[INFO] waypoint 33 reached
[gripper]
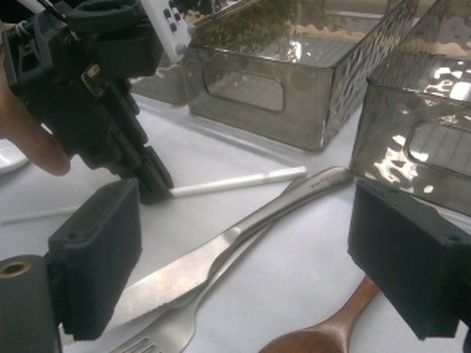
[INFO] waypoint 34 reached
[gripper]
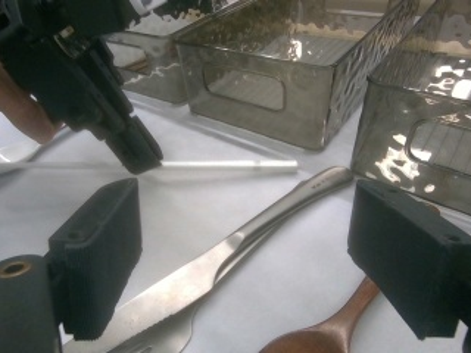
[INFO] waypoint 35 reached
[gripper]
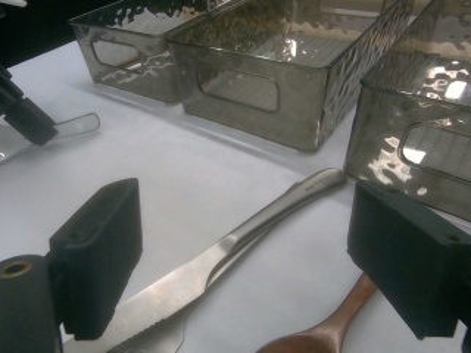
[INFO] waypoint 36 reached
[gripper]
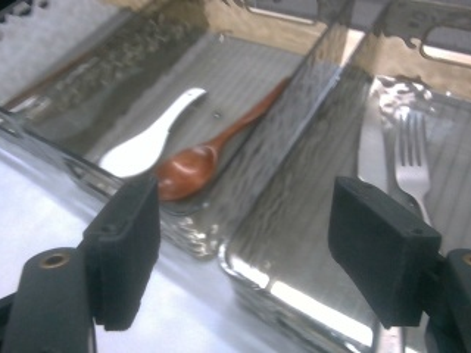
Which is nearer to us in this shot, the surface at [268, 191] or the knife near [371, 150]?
The surface at [268, 191], by the look of it.
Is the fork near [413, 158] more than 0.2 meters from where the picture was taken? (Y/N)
Y
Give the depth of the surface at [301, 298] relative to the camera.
0.211 meters, roughly.
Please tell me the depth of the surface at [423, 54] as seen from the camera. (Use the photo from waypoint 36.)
The camera is 0.289 meters from the surface at [423, 54].
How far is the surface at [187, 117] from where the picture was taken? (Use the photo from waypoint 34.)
I'd say 0.338 meters.
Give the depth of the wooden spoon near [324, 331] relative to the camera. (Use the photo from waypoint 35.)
It's roughly 0.159 meters from the lens.
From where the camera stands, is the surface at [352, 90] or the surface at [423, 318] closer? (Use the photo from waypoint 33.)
The surface at [423, 318] is the nearer one.
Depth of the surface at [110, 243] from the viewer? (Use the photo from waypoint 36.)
Approximately 0.065 meters.
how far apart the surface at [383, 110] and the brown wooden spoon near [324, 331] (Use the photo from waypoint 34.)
Around 0.135 meters.
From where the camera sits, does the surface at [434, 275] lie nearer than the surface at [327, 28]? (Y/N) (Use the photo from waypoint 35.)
Y
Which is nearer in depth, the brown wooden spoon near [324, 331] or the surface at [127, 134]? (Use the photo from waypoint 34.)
The brown wooden spoon near [324, 331].
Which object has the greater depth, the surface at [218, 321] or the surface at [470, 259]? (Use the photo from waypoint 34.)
It's the surface at [218, 321].
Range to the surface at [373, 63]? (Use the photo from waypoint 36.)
Approximately 0.308 meters.
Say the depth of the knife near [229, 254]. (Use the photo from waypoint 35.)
Its depth is about 0.204 meters.
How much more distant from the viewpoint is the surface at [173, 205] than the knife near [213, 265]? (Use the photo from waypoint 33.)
The surface at [173, 205] is 0.043 meters farther back.
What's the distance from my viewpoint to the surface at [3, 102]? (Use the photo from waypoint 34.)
0.187 meters from the camera.
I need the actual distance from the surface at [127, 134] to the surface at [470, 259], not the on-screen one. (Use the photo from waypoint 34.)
0.207 meters or so.
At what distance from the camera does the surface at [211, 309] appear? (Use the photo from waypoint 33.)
The camera is 0.182 meters from the surface at [211, 309].
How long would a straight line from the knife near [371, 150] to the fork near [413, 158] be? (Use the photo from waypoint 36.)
0.034 meters or so.
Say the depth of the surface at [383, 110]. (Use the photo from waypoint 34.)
It's 0.205 meters away.
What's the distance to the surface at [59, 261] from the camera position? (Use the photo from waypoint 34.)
About 0.064 meters.
